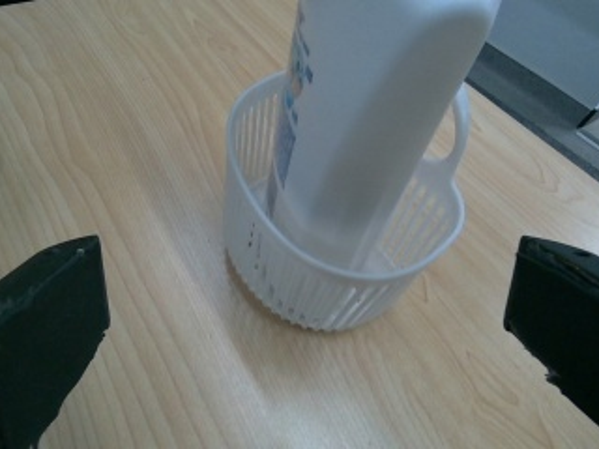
Query: what depth is the surface at column 98, row 395 at
(in mm)
Result: 208 millimetres
Query: Depth estimate for the surface at column 32, row 34, please. (in mm)
Result: 380 millimetres
Query: Can you estimate how far the surface at column 107, row 124 is from the surface at column 581, row 416 (mm)?
Result: 381 millimetres
